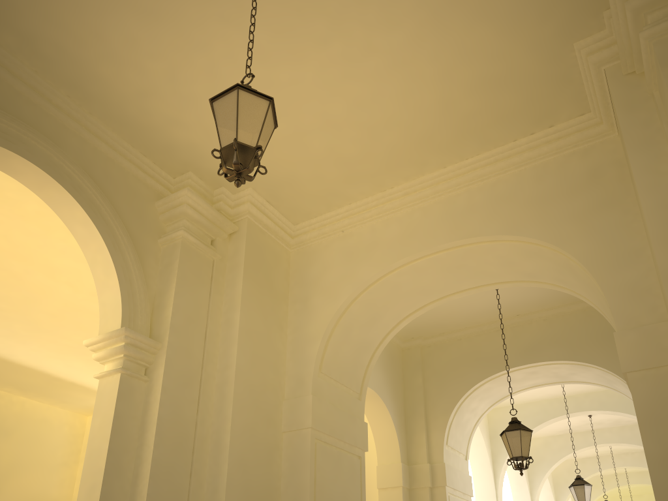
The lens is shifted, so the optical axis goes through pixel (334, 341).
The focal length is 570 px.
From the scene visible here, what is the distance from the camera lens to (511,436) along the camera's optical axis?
8.50m

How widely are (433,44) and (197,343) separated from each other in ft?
13.5

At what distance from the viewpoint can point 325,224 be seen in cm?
812

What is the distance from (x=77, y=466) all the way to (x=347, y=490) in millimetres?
11968

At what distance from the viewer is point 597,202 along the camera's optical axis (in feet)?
20.3

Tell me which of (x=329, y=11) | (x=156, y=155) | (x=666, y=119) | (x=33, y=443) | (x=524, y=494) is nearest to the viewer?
(x=666, y=119)

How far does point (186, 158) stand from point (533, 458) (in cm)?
1562

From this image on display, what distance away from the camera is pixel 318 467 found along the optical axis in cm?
709

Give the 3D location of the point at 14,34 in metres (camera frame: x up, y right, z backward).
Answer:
(2.98, -3.11, -5.54)

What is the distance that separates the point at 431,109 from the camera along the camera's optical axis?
251 inches

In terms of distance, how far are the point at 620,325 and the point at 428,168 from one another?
3060mm

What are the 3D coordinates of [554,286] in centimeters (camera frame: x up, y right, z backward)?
(72, 289, -747)

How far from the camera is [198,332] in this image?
271 inches

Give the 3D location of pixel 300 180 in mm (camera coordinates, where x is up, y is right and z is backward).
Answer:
(2102, -438, -7447)

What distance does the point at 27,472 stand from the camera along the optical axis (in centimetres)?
1533

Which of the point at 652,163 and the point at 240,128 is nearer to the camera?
the point at 240,128

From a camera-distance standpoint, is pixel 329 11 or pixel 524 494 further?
pixel 524 494

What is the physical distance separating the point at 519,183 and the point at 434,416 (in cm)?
556

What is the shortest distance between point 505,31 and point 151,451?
5446 mm

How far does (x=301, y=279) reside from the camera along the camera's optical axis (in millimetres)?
8158

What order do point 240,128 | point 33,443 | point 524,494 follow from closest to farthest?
point 240,128
point 33,443
point 524,494

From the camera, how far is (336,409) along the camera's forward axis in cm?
771

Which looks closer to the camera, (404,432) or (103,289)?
(103,289)
